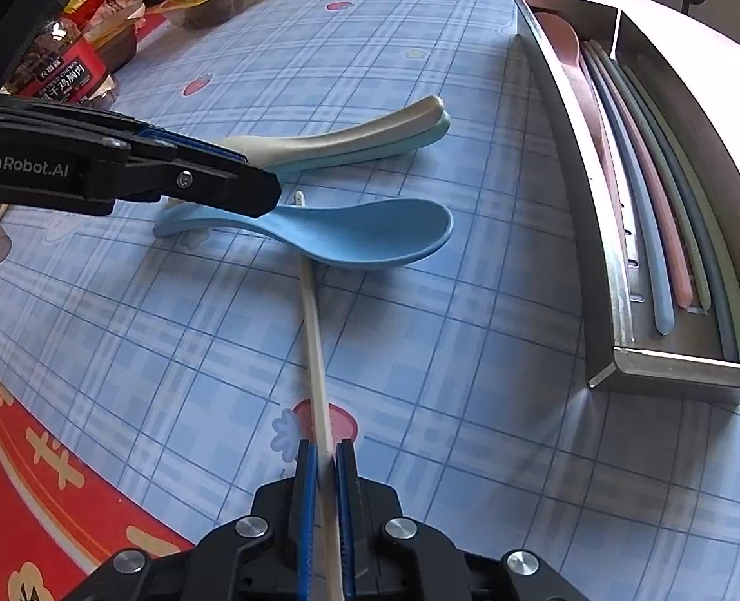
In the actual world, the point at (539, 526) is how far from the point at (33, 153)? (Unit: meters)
About 0.175 meters.

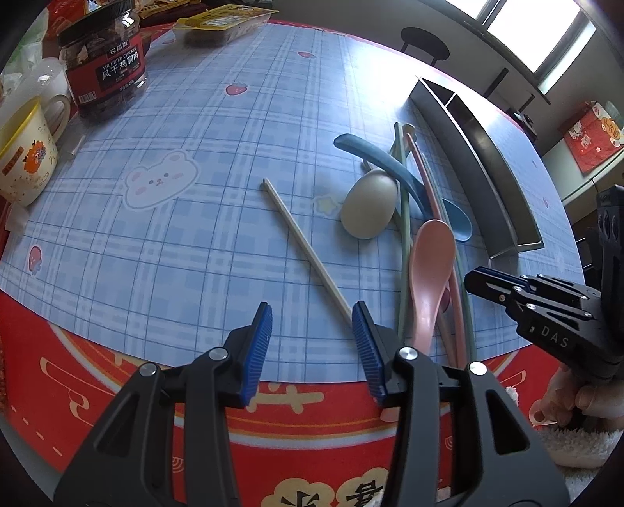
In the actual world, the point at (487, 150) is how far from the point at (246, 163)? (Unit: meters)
About 0.327 meters.

